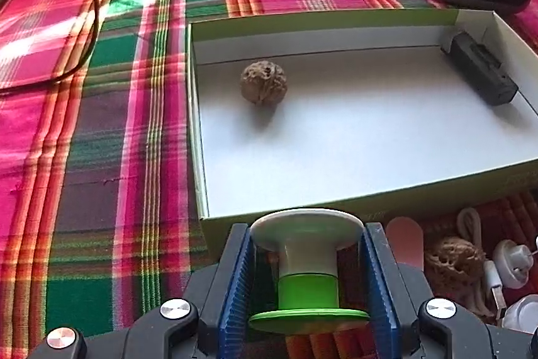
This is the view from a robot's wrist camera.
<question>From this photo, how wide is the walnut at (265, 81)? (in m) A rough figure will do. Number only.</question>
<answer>0.03</answer>
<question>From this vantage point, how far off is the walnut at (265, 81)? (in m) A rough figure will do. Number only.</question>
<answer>0.22</answer>
